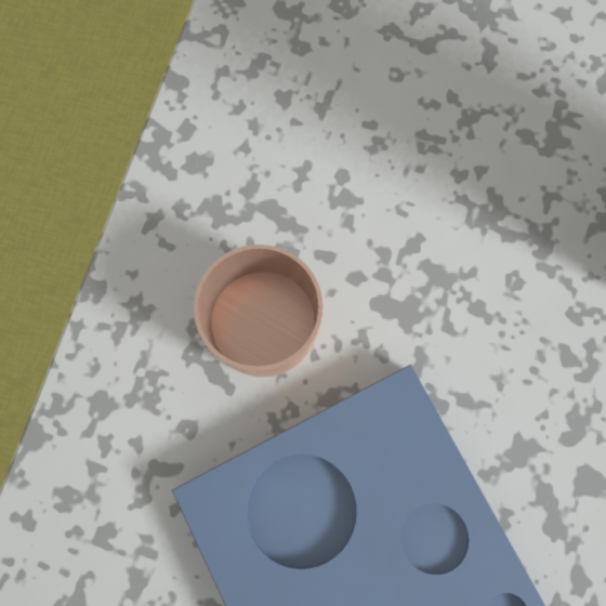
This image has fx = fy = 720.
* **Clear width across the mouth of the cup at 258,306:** 5 cm
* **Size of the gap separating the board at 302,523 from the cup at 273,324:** 2 cm
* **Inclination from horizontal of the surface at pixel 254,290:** 0°
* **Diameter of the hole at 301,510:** 4 cm
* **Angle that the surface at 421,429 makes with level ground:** 0°
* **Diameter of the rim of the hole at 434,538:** 3 cm
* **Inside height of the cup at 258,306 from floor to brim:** 3 cm
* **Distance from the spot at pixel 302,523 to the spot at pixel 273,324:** 8 cm
